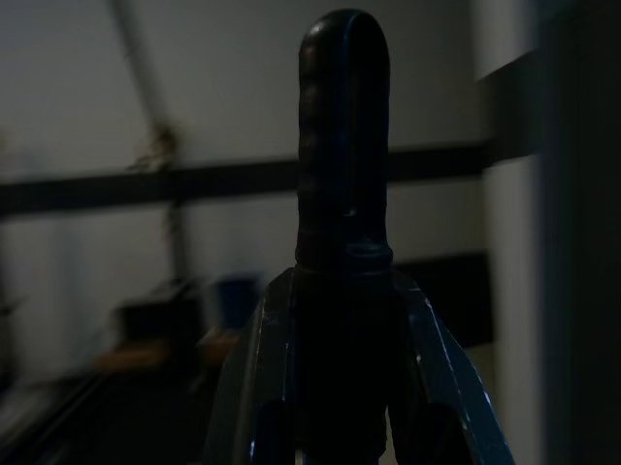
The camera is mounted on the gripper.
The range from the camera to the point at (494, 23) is 94.8 centimeters.
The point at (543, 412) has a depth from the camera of 87.6 centimeters.
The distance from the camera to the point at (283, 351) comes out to 6.5 centimeters.
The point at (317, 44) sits 7.3 centimeters from the camera.
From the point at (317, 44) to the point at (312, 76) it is 0.6 centimeters.
